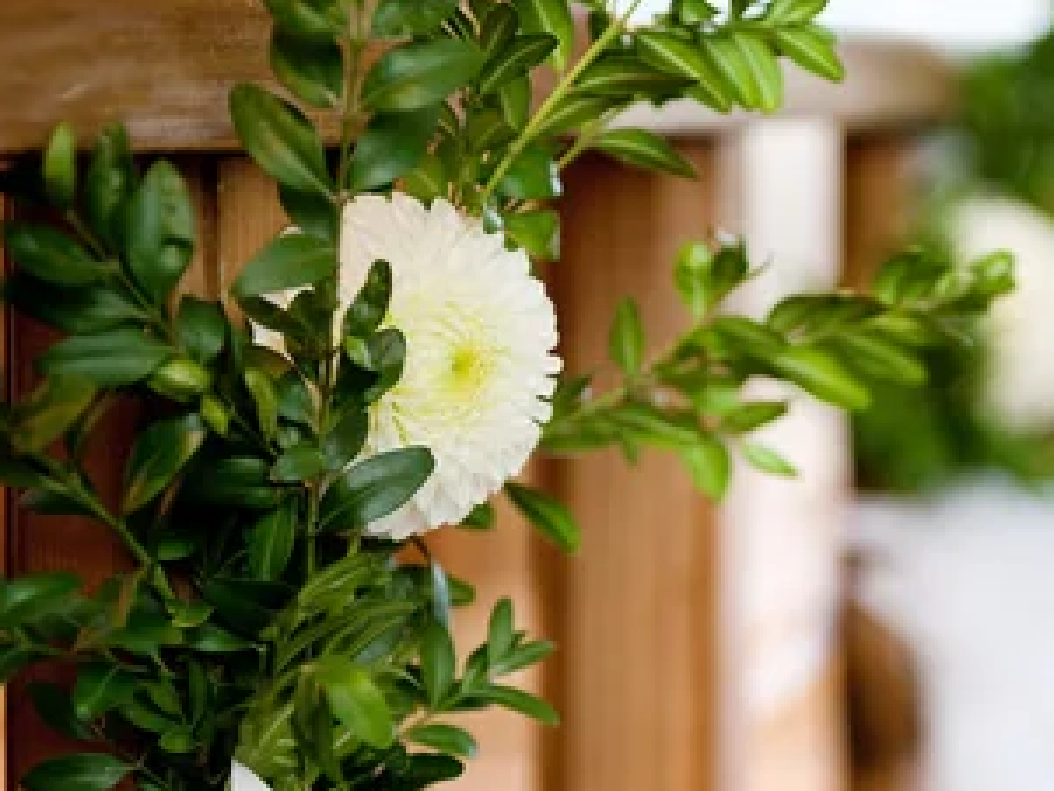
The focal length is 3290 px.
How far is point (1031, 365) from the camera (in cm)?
129.0
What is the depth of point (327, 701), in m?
0.673
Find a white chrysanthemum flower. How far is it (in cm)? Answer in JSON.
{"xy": [453, 351], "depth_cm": 67.0}
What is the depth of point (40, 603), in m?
0.634
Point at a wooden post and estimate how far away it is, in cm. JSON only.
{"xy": [635, 607], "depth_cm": 100.7}
